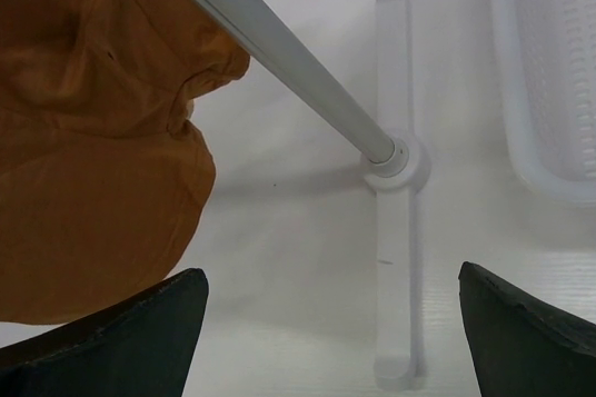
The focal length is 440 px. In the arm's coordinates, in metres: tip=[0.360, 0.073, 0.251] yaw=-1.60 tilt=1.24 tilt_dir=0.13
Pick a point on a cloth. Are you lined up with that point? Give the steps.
Cloth: pixel (103, 51)
Spot straight below the gripper: (459, 328)
Error right in the image ≈ -0.118 m
Error up in the image ≈ 0.121 m
Image right, in the arm's axes = (cos(yaw), sin(yaw)) = (cos(-1.60), sin(-1.60)) = (-0.029, -1.000)
Image up, in the arm's axes = (-sin(yaw), cos(yaw)) = (1.000, -0.029)
Move = error right · image right + error up · image up = -0.118 · (-0.029, -1.000) + 0.121 · (1.000, -0.029) = (0.124, 0.114) m
New position = tip + move = (0.360, 0.073) + (0.124, 0.114) = (0.484, 0.187) m
Distance to move = √(0.124² + 0.114²) = 0.168 m
Lined up (within 0.02 m)? 0.168 ≥ 0.02, so no
